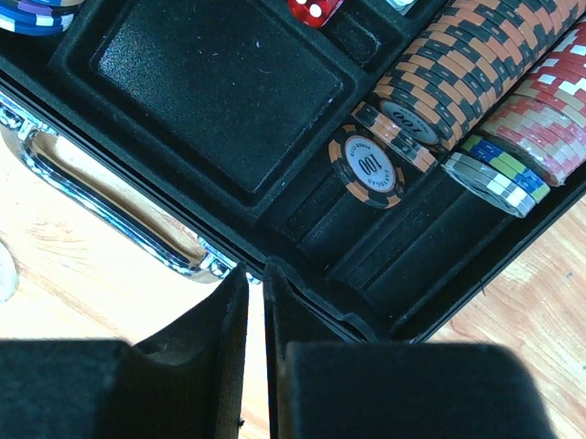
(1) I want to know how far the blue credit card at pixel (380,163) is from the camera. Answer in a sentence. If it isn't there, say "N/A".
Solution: N/A
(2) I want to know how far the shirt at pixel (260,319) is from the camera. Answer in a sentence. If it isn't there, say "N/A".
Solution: N/A
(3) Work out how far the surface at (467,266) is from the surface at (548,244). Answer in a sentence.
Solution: It comes to 63 mm.
